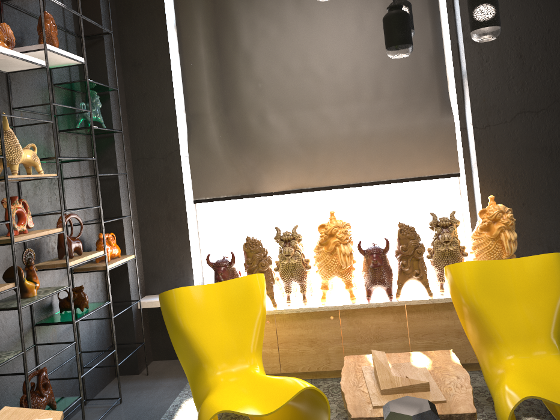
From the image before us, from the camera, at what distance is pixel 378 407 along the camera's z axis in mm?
2653

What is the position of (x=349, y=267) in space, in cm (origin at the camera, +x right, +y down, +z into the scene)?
(48, 39, 374)

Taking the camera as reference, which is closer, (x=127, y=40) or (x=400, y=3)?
(x=400, y=3)

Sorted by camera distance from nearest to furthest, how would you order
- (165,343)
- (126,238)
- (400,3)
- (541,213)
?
(400,3), (541,213), (126,238), (165,343)

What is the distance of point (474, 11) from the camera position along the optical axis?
218 centimetres

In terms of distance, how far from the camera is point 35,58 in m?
3.06

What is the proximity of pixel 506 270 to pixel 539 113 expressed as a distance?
4.88 ft

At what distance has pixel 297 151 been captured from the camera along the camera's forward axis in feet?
14.2

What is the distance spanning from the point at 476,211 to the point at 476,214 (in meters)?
0.04

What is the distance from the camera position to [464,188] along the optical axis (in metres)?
4.25

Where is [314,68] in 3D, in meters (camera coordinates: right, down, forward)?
(0.28, -1.15, 4.26)

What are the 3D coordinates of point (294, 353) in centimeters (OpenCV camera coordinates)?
(10, 100, 385)

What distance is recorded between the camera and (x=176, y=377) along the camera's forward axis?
4.21m

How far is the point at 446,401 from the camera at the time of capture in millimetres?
2634

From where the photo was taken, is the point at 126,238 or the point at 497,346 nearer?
the point at 497,346

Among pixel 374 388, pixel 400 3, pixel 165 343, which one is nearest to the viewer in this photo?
pixel 400 3

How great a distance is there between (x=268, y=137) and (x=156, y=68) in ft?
3.74

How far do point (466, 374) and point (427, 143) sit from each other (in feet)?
6.17

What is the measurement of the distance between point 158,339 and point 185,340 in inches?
66.1

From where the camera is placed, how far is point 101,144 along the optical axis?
424cm

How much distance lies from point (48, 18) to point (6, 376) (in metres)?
2.17

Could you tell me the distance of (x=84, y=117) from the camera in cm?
383
